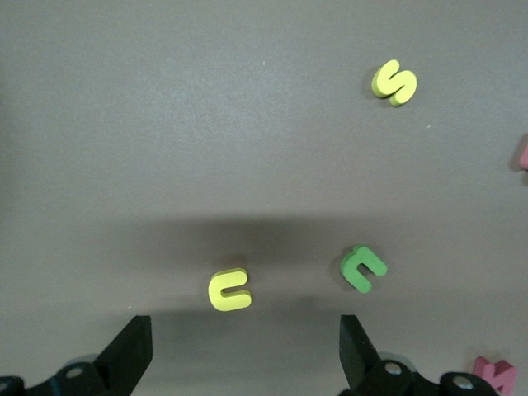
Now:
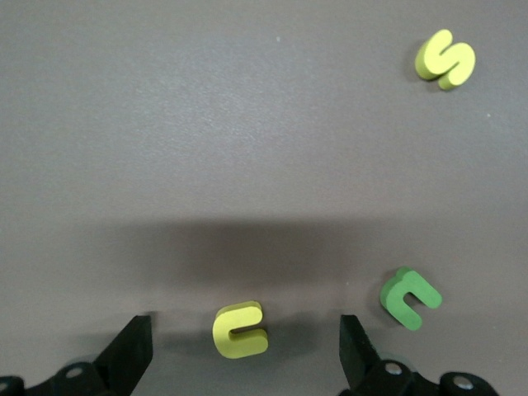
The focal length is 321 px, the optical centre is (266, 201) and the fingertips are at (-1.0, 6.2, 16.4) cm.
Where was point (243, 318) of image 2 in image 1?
[232, 280]
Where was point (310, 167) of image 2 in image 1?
[287, 164]
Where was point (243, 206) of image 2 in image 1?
[234, 194]
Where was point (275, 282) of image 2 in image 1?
[257, 253]
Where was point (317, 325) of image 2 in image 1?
[290, 287]
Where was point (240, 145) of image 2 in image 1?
[232, 146]
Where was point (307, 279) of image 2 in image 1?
[283, 253]
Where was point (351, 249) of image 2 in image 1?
[318, 229]
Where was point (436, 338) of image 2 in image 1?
[383, 300]
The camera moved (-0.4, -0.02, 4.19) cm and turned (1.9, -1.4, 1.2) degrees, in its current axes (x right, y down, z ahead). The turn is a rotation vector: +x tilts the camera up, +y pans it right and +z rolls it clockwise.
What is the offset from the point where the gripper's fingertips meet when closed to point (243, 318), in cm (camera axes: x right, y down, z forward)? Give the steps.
In image 1: (232, 280)
Lens distortion: small
With the camera's turn undone = (232, 280) rotated by (-1.9, 1.4, -1.2) degrees = (241, 292)
Parallax in y = 292 − 318 = -26 px
Pixels from centre = 292 − 201 = 91 px
Depth = (focal length × move down − pixels from centre × move ahead) ÷ parallax = (321 × (-0.02) − 91 × 4.19) ÷ (-26) = (-6.42 − 381.29) ÷ (-26) = -387.71 ÷ (-26) = 14.9 cm
Right of the camera = (x − centre x) × depth ÷ focal length = (243 − 266) × 14.9 ÷ 321 = -1.1 cm
Down from the camera = (y − centre y) × depth ÷ focal length = (318 − 201) × 14.9 ÷ 321 = 5.4 cm
Offset = (right, down, depth) − fingertips = (-1.1, 5.4, 14.9) − (-1.0, 6.2, 16.4) = (-0.1, -0.8, -1.5) cm
If I closed now, would that point be between the fingertips? yes
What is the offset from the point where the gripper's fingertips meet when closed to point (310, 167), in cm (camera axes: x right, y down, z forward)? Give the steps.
In image 1: (287, 164)
Lens distortion: small
With the camera's turn undone = (287, 164) rotated by (-1.9, 1.4, -1.2) degrees = (294, 174)
Parallax in x = 294 − 310 = -16 px
Pixels from centre = 294 − 266 = 28 px
Depth = (focal length × move right − pixels from centre × move ahead) ÷ parallax = (321 × (-0.4) − 28 × 4.19) ÷ (-16) = (-128.4 − 117.32) ÷ (-16) = -245.72 ÷ (-16) = 15.4 cm
Right of the camera = (x − centre x) × depth ÷ focal length = (310 − 266) × 15.4 ÷ 321 = 2.1 cm
Down from the camera = (y − centre y) × depth ÷ focal length = (167 − 201) × 15.4 ÷ 321 = -1.6 cm
Offset = (right, down, depth) − fingertips = (2.1, -1.6, 15.4) − (-1.0, 6.2, 16.4) = (3.1, -7.8, -1.0) cm
If I closed now, would that point be between the fingertips? no
